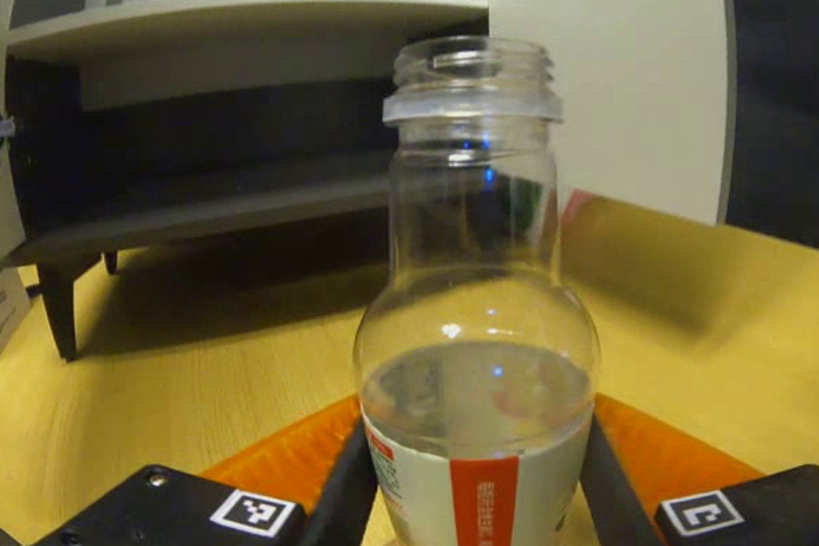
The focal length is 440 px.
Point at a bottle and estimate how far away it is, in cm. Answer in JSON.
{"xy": [477, 337], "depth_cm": 9.4}
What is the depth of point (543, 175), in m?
0.098
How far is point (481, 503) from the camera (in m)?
0.089
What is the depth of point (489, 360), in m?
0.092
